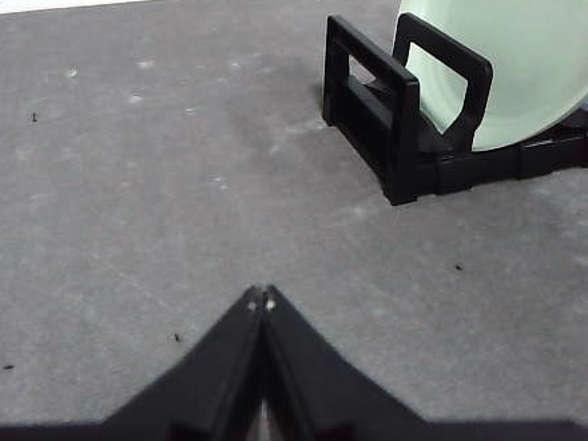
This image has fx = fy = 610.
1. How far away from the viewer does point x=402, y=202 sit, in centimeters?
36.1 centimeters.
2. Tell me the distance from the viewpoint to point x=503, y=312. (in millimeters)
291 millimeters.
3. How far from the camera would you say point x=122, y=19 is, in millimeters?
622 millimeters.
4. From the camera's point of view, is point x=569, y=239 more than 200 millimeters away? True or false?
True.
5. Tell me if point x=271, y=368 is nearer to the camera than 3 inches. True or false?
False.
